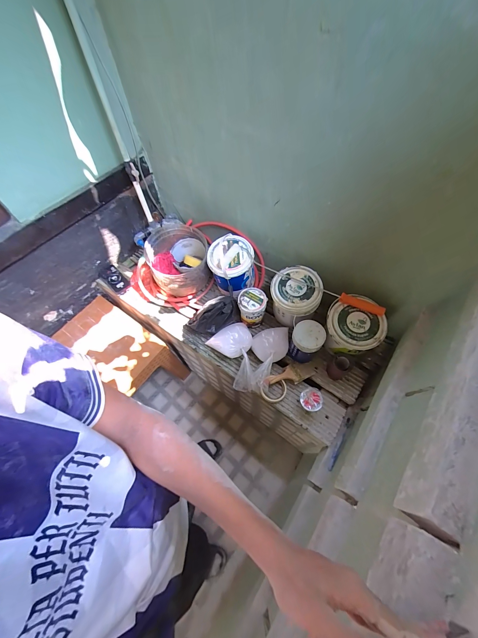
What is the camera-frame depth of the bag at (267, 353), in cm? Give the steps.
Opposite edges: (281, 327), (237, 390)
Real span across the view ≈ 28.6 cm
Span in the image = √((281 - 237)² + (390 - 327)²) = 77 px
Focal length ≈ 250 px
Depth = focal length · real span / span in the image = 250 · 28.6 / 77 = 92.9 cm
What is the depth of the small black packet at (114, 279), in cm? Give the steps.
Opposite edges: (102, 267), (127, 289)
Real span across the view ≈ 15.0 cm
Span in the image = √((127 - 102)² + (289 - 267)²) = 33 px
Depth = focal length · real span / span in the image = 250 · 15.0 / 33 = 113.6 cm
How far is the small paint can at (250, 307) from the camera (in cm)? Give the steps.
Opposite edges: (252, 287), (252, 327)
Real span across the view ≈ 16.0 cm
Span in the image = 327 - 287 = 40 px
Depth = focal length · real span / span in the image = 250 · 16.0 / 40 = 100.0 cm
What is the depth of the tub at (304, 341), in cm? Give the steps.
Opposite edges: (306, 319), (306, 362)
Real span across the view ≈ 15.7 cm
Span in the image = 362 - 319 = 43 px
Depth = focal length · real span / span in the image = 250 · 15.7 / 43 = 91.3 cm
